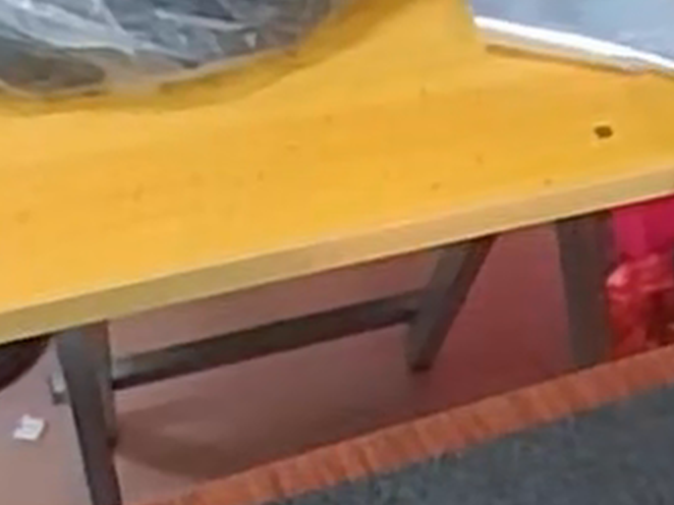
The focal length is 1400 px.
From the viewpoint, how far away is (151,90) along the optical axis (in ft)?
1.497

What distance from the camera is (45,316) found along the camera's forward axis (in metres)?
0.391

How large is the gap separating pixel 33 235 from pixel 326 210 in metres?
0.086

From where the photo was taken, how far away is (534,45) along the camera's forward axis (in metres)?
0.477

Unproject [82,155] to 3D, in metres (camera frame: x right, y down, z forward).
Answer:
(-0.079, -0.030, 0.435)

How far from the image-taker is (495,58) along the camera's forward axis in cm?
47.6

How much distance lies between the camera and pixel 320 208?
41.3 centimetres

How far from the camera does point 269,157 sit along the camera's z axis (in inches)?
17.11

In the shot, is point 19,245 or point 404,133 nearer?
point 19,245

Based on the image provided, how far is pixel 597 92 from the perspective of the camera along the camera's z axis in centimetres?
46.2

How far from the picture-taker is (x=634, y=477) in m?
0.329

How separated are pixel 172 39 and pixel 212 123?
0.030 m

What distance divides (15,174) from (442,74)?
0.145m

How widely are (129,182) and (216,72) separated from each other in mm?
57

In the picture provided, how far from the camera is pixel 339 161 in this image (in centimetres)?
43.6

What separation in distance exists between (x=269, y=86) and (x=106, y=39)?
5.8 centimetres

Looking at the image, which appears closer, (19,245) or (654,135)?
(19,245)

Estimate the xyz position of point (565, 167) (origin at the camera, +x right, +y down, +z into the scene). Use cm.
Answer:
(6.9, -2.6, 42.9)

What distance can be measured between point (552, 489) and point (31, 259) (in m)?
0.161

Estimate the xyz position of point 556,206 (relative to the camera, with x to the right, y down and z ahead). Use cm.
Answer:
(6.6, -1.4, 42.7)
